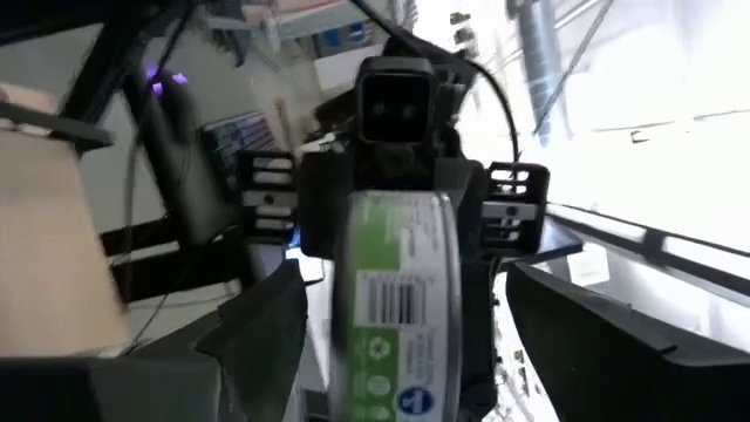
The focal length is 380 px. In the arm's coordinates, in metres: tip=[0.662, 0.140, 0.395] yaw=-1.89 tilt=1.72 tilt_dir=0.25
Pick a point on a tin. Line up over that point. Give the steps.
Tin: at (393, 292)
Spot straight below the gripper: left of the image
Offset right in the image ≈ 0.002 m
Offset up in the image ≈ -0.019 m
Image right, in the arm's axes = (cos(yaw), sin(yaw)) = (cos(-1.89), sin(-1.89)) = (-0.314, -0.949)
Image up, in the arm's axes = (-sin(yaw), cos(yaw)) = (0.949, -0.314)
Move = offset right × image right + offset up × image up = 0.002 × (-0.314, -0.949) + (-0.019) × (0.949, -0.314) = (-0.019, 0.004) m
Target = tip + move = (0.662, 0.140) + (-0.019, 0.004) = (0.643, 0.144) m
Distance to move = √((-0.019)² + 0.004²) = 0.019 m
Lined up to begin with (within 0.02 m)? 0.019 < 0.02, so yes
